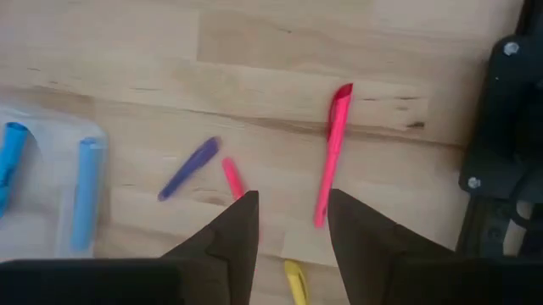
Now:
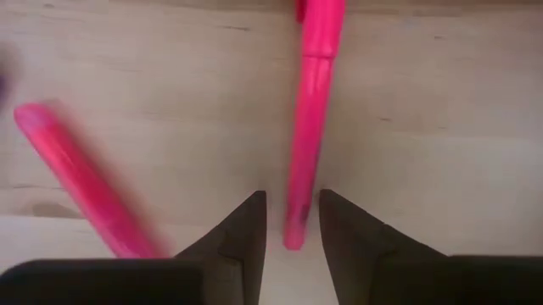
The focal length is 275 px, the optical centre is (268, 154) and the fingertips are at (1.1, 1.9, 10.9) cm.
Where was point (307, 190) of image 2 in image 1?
[326, 202]
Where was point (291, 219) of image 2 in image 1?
[317, 213]
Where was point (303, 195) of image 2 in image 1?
[324, 203]
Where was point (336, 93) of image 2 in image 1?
[339, 165]
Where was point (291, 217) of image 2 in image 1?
[317, 212]
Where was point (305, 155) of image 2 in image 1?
[326, 185]
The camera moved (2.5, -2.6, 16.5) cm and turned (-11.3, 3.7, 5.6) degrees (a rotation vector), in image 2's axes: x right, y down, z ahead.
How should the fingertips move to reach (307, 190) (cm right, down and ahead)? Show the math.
Same point in image 1: (326, 202)
Lens distortion: small
Corrected for the turn = (326, 202) rotated by (11.3, -3.7, -5.6) degrees = (309, 142)
Shift in y = 142 - 190 = -48 px
Pixels from centre = 142 - 154 = -12 px
Depth = (focal length · move down - pixels from centre · move ahead) / shift = (275 · (-2.6) - (-12) · 16.5) / (-48) = (-715 - (-198)) / (-48) = -517 / (-48) = 10.8 cm
Right of the camera = (x - centre x) · depth / focal length = (307 - 268) · 10.8 / 275 = 1.5 cm
Down from the camera = (y - centre y) · depth / focal length = (190 - 154) · 10.8 / 275 = 1.4 cm
Offset = (right, down, depth) - fingertips = (1.5, 1.4, 10.8) - (1.1, 1.9, 10.9) = (0.4, -0.5, -0.1) cm
Would the fingertips close on that exact spot? yes
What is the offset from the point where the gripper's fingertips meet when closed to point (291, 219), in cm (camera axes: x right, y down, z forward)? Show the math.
Same point in image 1: (317, 213)
Lens distortion: small
Corrected for the turn = (317, 213) rotated by (11.3, -3.7, -5.6) degrees = (301, 154)
Shift in y = 154 - 219 = -65 px
Pixels from centre = 154 - 154 = 0 px
Depth = (focal length · move down - pixels from centre · move ahead) / shift = (275 · (-2.6) - 0 · 16.5) / (-65) = (-715 - 0) / (-65) = -715 / (-65) = 11.0 cm
Right of the camera = (x - centre x) · depth / focal length = (291 - 268) · 11.0 / 275 = 0.9 cm
Down from the camera = (y - centre y) · depth / focal length = (219 - 154) · 11.0 / 275 = 2.6 cm
Offset = (right, down, depth) - fingertips = (0.9, 2.6, 11.0) - (1.1, 1.9, 10.9) = (-0.2, 0.7, 0.1) cm
Would the fingertips close on that exact spot? yes
